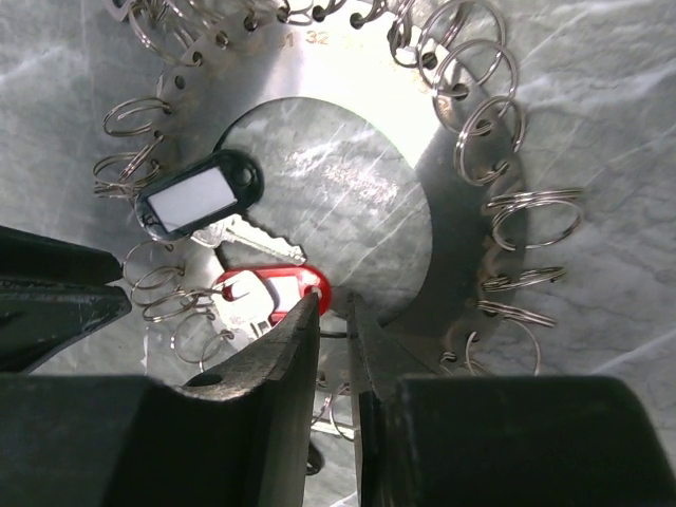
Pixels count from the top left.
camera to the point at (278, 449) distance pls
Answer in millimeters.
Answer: 70 mm.
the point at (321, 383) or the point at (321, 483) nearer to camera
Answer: The point at (321, 383).
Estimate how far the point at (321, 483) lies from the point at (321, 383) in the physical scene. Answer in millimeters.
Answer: 63 mm.
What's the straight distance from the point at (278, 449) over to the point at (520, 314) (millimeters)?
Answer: 89 mm.
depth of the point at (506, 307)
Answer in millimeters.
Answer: 130 mm.
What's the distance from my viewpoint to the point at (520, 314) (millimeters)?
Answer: 129 mm.
